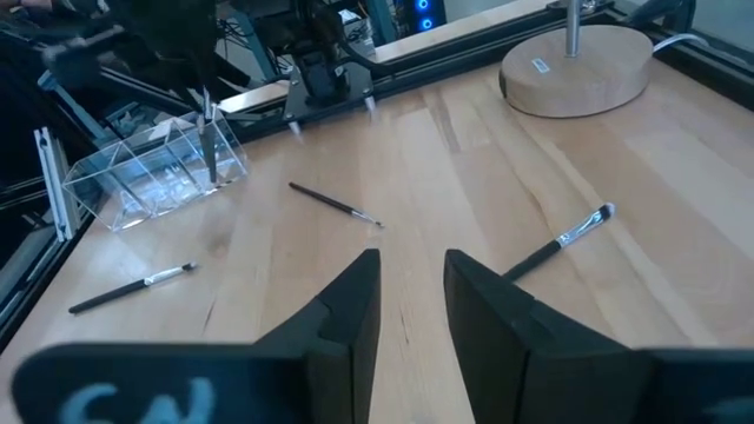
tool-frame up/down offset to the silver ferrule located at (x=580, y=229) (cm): down 5.4
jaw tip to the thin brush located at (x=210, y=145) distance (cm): 42.2
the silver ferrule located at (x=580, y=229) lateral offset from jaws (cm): right 14.0
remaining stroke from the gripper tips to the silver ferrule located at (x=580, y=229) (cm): 15.8
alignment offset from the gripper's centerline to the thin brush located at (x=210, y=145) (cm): left 21.1, down 3.2
